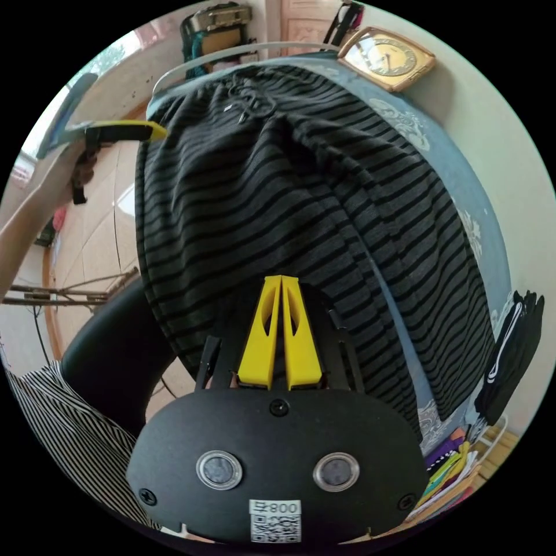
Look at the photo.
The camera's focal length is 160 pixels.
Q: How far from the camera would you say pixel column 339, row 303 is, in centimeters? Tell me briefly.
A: Maybe 15.8 centimeters.
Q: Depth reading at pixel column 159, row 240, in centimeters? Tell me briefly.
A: About 17.1 centimeters from the camera.
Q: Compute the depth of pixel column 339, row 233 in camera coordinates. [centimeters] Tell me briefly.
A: Maybe 16.3 centimeters.
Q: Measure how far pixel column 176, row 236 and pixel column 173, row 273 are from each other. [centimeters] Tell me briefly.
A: approx 4.7 centimeters
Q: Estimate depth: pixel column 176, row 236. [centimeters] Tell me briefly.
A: About 17.1 centimeters from the camera.
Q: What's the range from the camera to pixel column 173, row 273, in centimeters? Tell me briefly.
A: Roughly 16.4 centimeters from the viewpoint.
